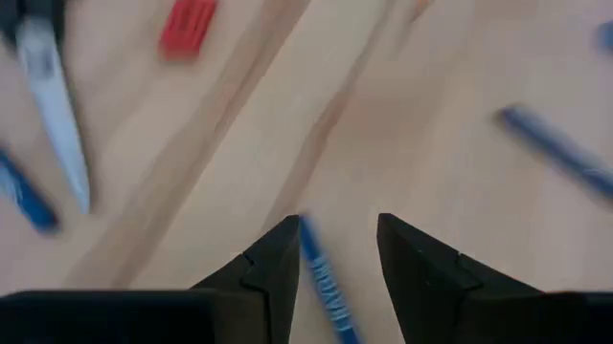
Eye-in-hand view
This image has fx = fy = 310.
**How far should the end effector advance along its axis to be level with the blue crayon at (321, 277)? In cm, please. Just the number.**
1.5

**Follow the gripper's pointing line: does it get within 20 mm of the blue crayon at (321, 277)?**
No.

